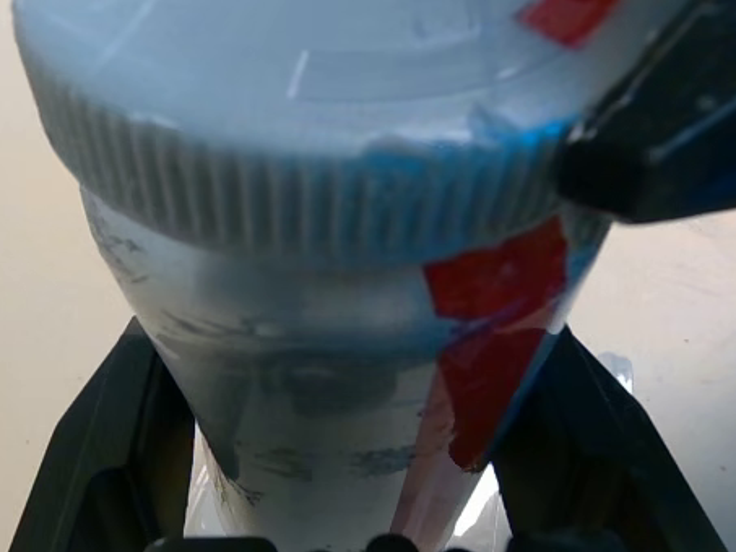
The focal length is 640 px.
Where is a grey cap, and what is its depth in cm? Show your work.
Position in the image: (312, 75)
Opposite edges: (30, 77), (618, 77)
Size in pixels = 618 − 30 = 588 px
Real size ≈ 4.8 cm
Depth = focal length × real size ÷ size in pixels = 640 × 4.8 ÷ 588 = 5.2 cm
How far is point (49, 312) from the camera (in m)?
0.24
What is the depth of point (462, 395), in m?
0.07
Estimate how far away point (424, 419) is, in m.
0.08
